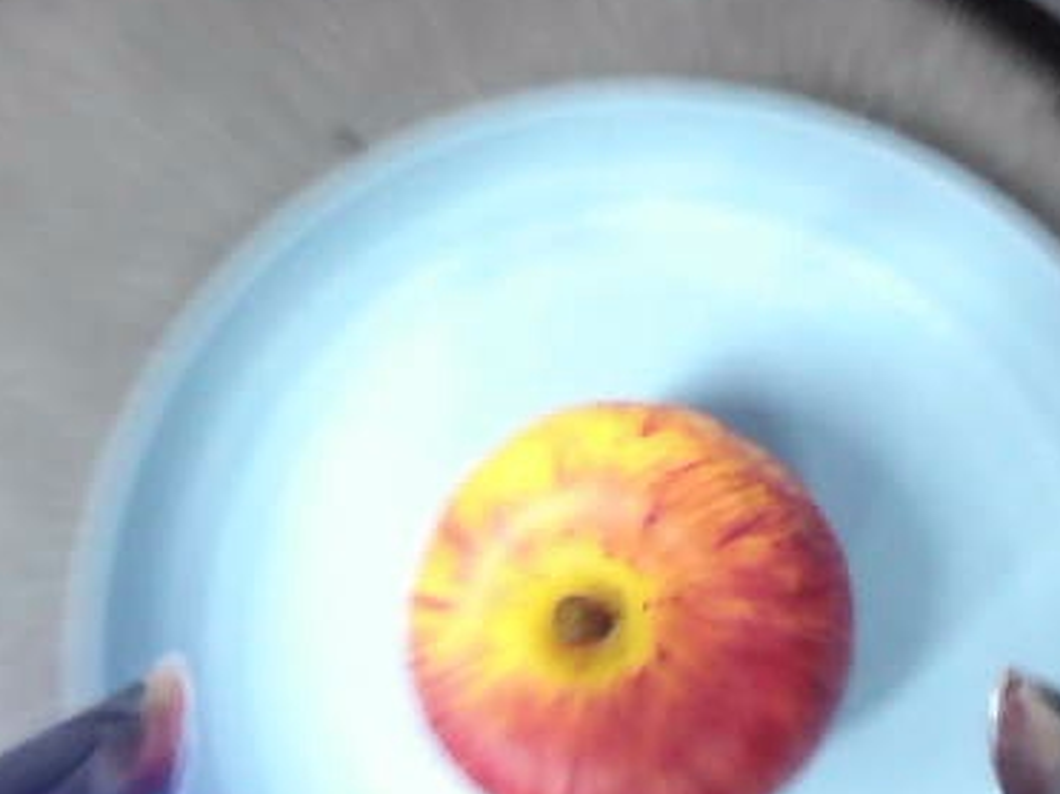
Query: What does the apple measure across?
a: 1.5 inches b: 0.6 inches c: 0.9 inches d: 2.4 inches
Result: d: 2.4 inches
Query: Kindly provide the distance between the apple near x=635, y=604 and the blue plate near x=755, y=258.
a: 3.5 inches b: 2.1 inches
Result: a: 3.5 inches
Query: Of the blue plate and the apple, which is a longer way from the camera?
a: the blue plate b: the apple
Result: a: the blue plate
